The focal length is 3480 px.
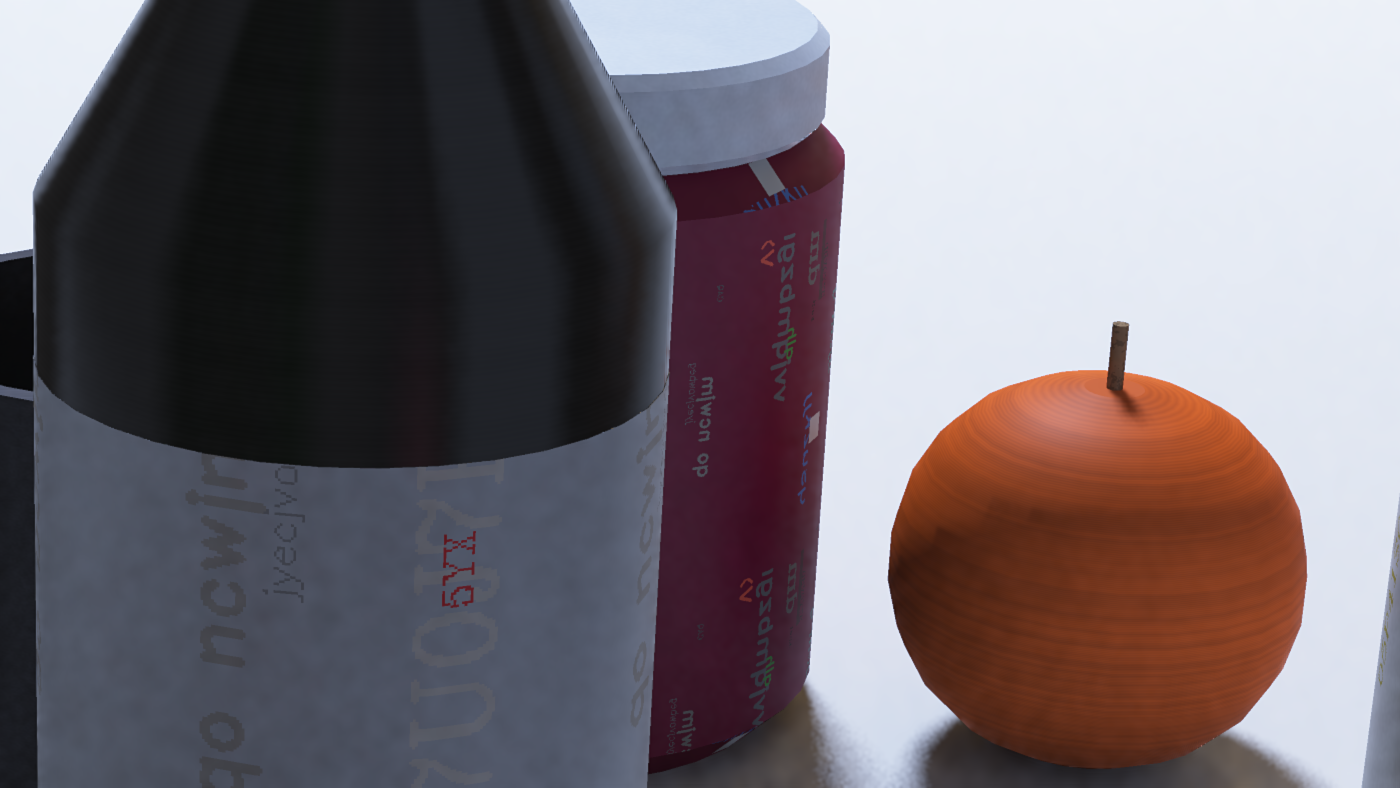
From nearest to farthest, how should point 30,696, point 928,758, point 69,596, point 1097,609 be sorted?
point 69,596 → point 30,696 → point 1097,609 → point 928,758

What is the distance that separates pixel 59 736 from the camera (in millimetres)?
365

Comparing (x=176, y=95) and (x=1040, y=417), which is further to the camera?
(x=1040, y=417)

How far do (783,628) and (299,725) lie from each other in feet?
0.62

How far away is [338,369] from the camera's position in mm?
335

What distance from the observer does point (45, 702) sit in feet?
1.21

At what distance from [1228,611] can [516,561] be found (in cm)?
18.5

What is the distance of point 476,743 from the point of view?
1.155 feet

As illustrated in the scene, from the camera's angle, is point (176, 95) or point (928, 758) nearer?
point (176, 95)

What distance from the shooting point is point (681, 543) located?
50.5 centimetres

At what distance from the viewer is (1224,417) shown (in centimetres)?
52.4

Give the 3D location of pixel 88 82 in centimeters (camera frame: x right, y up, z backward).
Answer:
(-15.5, 7.9, -88.4)

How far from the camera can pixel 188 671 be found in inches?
13.71

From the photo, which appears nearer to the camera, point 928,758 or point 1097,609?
point 1097,609

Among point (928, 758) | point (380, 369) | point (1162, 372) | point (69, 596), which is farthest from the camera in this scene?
point (1162, 372)

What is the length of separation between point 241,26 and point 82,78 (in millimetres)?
562

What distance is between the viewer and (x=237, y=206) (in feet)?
1.10

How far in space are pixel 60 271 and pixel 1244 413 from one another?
1.266ft

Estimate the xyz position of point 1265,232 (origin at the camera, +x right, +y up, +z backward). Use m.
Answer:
(0.132, 0.038, -0.814)

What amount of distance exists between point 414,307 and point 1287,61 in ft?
2.22

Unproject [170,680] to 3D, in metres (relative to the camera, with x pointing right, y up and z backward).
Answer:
(-0.053, -0.029, -0.350)

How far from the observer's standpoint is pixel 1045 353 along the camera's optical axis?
28.39 inches

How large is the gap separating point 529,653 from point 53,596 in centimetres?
5.1
